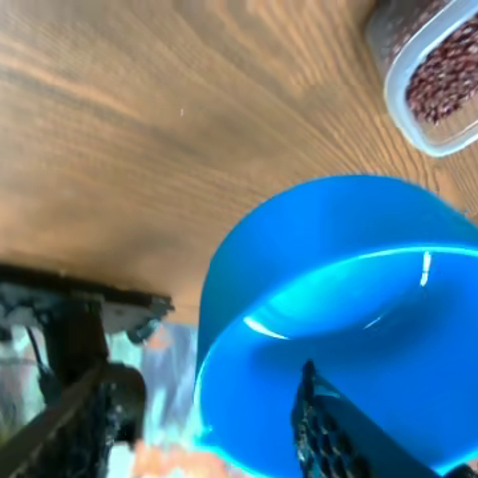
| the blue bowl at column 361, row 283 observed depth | 14 centimetres |
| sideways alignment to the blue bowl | Right 5 centimetres |
